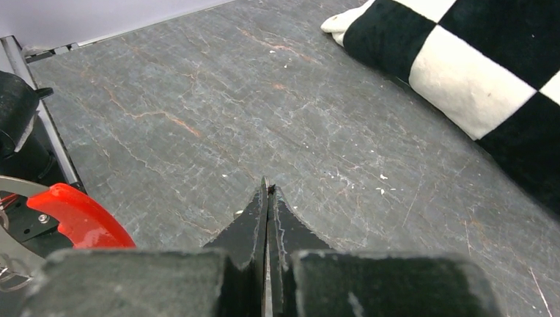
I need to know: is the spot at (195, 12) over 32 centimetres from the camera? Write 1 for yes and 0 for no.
1
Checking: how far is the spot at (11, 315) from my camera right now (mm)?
308
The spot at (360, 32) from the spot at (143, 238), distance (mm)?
470
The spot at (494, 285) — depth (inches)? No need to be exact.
15
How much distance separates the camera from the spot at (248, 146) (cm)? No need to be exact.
47
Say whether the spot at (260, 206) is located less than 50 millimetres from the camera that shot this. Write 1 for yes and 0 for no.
0
